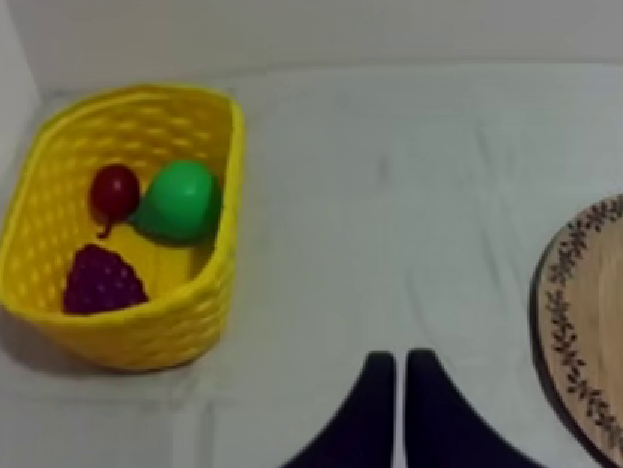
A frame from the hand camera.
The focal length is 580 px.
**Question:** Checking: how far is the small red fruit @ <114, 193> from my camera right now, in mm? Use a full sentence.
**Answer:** Measured from the camera, the small red fruit @ <114, 193> is 489 mm away.

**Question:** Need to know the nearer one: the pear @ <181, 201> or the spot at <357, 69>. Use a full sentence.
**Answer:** Between the pear @ <181, 201> and the spot at <357, 69>, the one that comes first in depth is the pear @ <181, 201>.

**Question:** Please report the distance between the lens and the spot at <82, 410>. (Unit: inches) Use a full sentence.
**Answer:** From the viewpoint of this photo, the spot at <82, 410> is 16.7 in away.

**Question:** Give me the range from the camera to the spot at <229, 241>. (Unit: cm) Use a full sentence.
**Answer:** The camera is separated from the spot at <229, 241> by 38.1 cm.

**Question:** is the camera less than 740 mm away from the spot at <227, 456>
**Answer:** Yes

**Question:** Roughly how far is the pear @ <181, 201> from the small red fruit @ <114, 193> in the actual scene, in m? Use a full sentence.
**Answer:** The distance separating the pear @ <181, 201> and the small red fruit @ <114, 193> is roughly 0.078 m.

